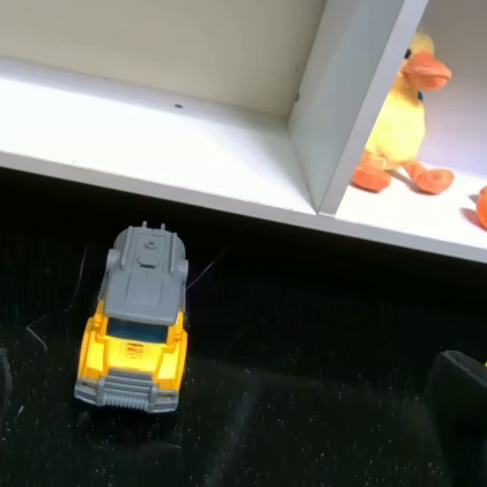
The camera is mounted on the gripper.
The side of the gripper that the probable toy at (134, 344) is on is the left.
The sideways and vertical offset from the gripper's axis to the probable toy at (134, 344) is 3.8 centimeters left and 7.8 centimeters down.
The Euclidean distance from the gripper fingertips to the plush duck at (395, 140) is 33.3 centimeters.
